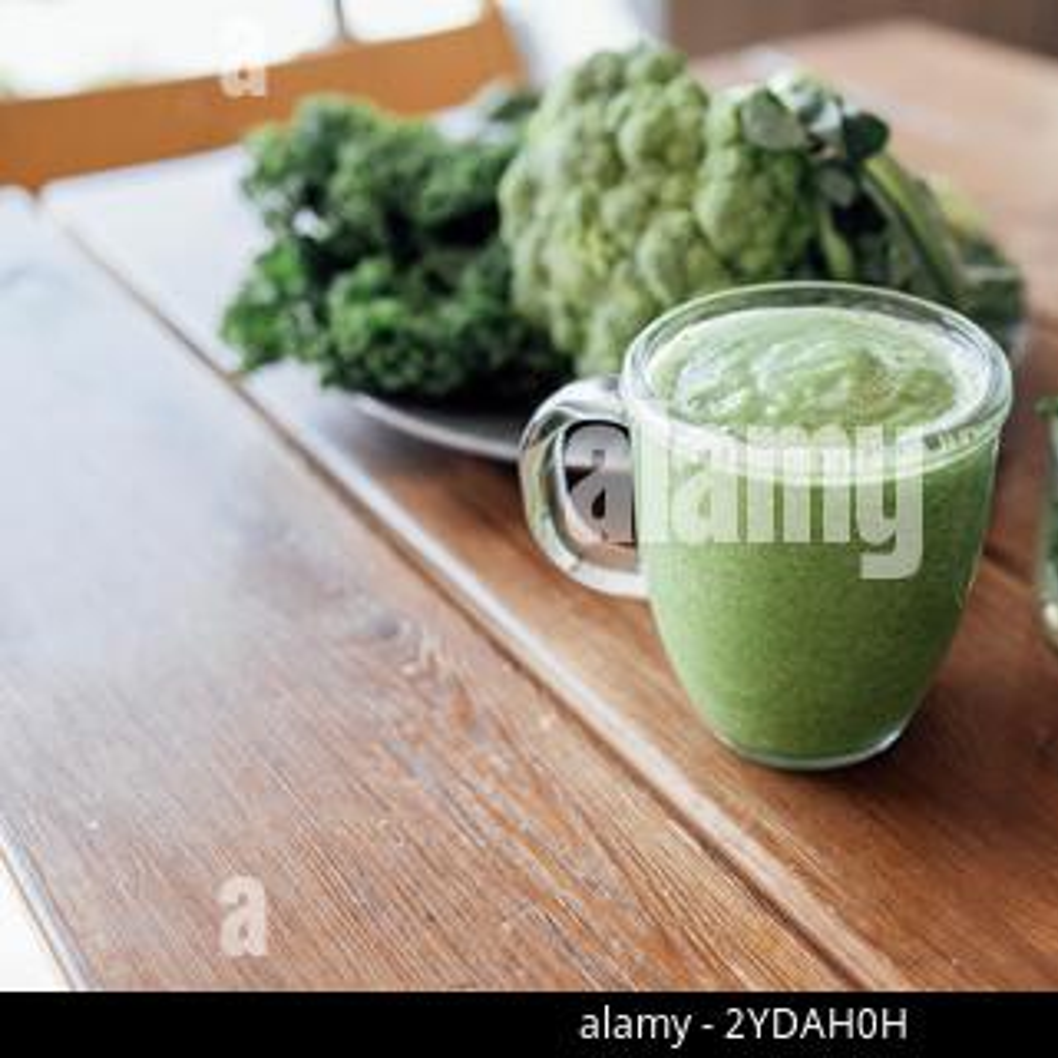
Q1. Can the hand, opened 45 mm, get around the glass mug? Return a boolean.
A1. False

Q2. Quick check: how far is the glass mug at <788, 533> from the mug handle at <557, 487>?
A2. 89 mm.

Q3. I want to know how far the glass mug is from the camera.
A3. 519 mm.

